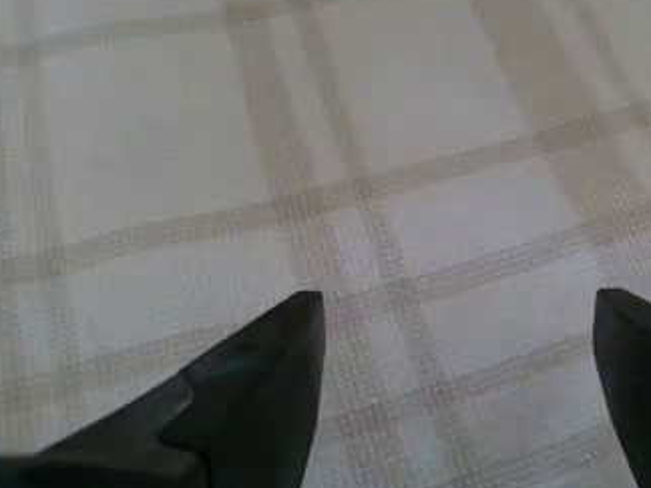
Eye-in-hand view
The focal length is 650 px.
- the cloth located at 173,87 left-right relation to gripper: left
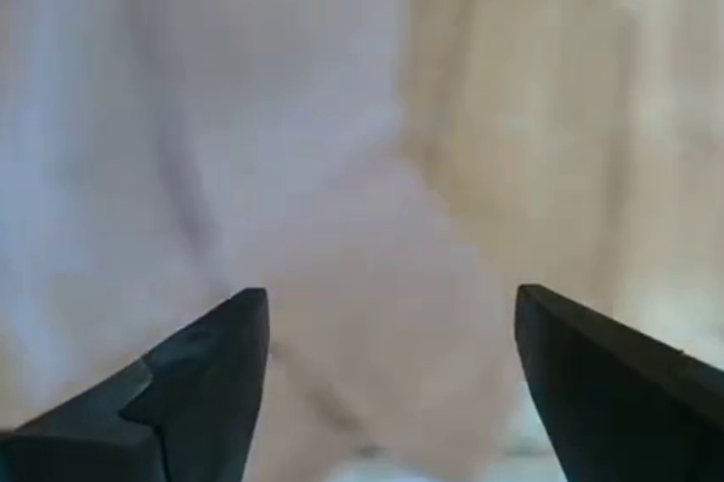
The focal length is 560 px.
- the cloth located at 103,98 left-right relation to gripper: left
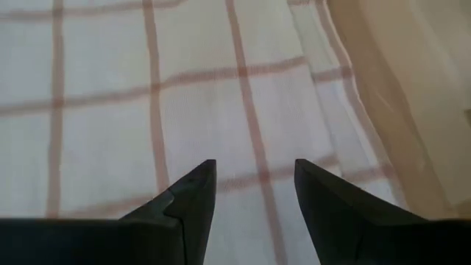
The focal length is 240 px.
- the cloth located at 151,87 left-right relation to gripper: left
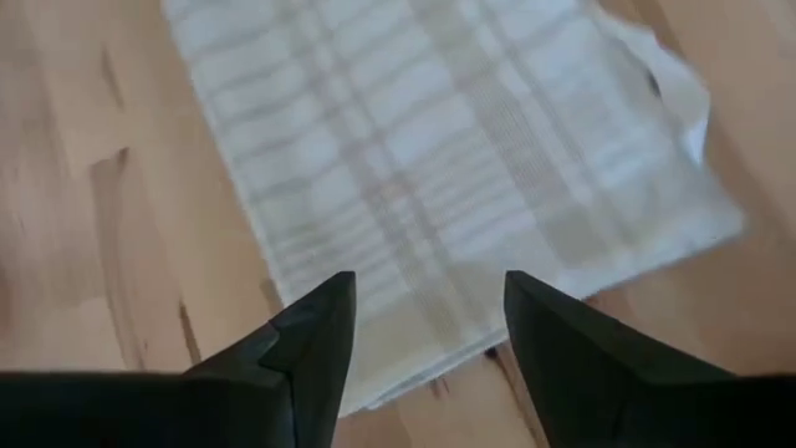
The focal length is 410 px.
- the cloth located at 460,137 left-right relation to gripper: right
